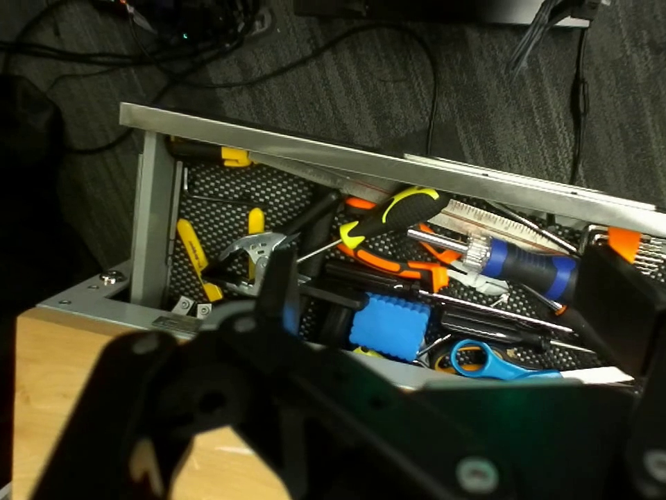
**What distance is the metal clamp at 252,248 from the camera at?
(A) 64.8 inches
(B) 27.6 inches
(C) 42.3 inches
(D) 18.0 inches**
(D) 18.0 inches

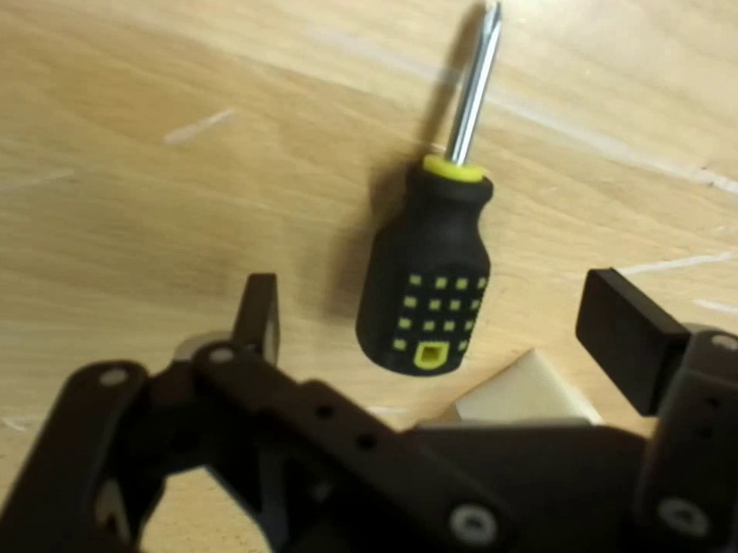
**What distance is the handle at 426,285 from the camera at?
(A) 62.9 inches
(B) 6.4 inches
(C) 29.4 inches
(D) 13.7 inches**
(B) 6.4 inches

